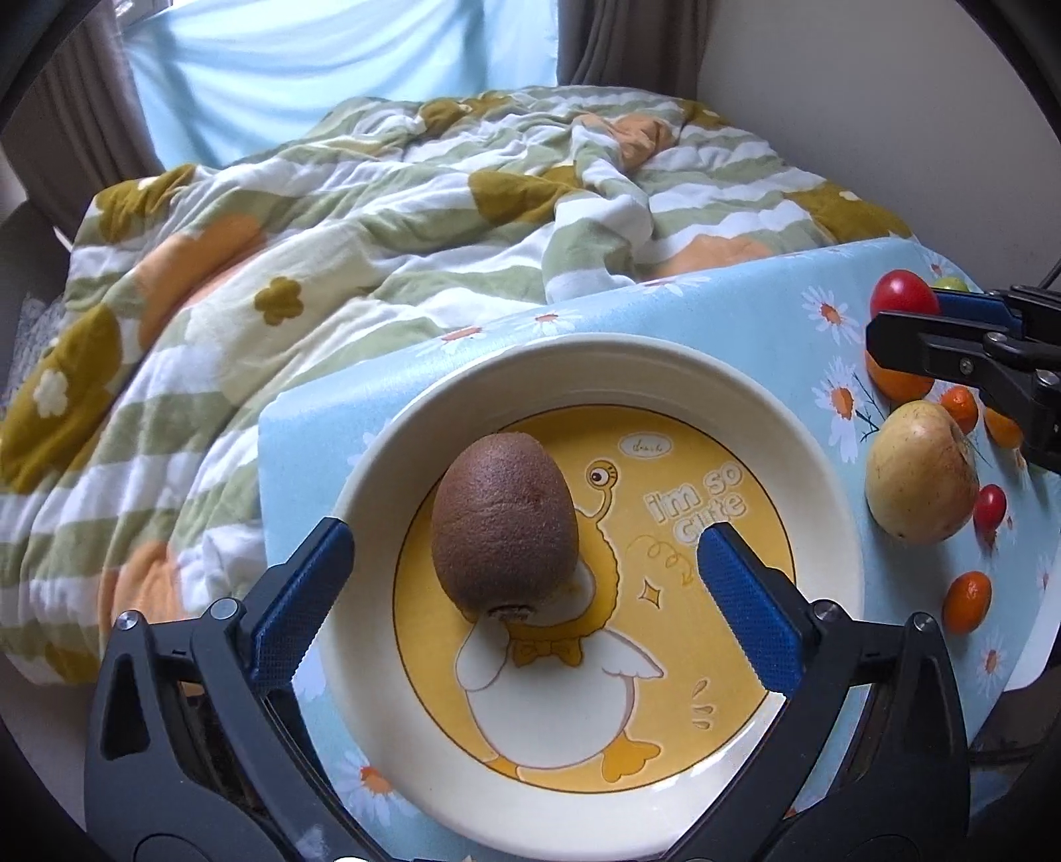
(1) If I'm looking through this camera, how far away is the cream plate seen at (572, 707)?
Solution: Roughly 5 inches
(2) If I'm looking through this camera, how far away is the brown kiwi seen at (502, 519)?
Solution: Roughly 5 inches
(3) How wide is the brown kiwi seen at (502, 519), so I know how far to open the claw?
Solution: Roughly 2 inches
